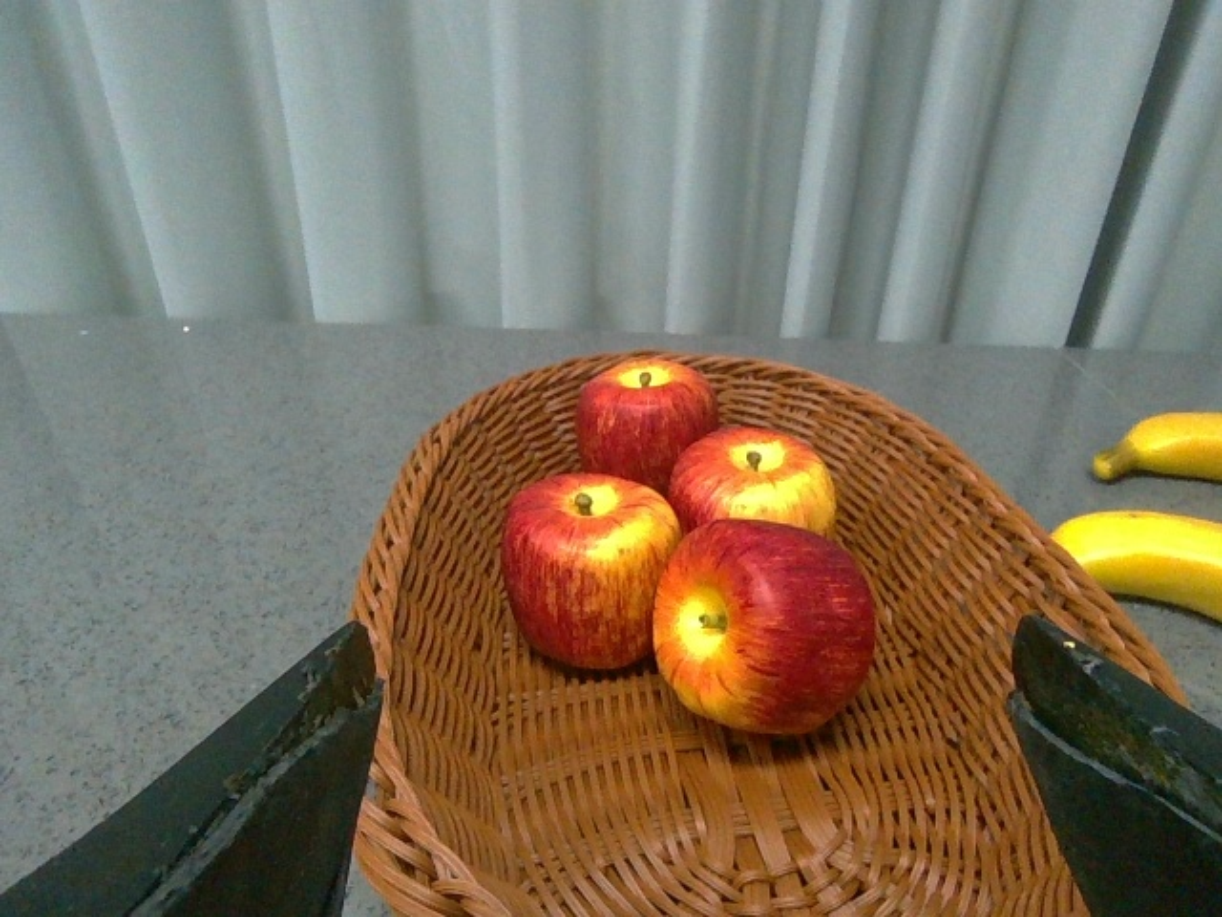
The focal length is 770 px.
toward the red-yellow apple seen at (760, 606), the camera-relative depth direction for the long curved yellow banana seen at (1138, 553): closer
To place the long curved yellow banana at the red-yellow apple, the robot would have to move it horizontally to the left in the image.
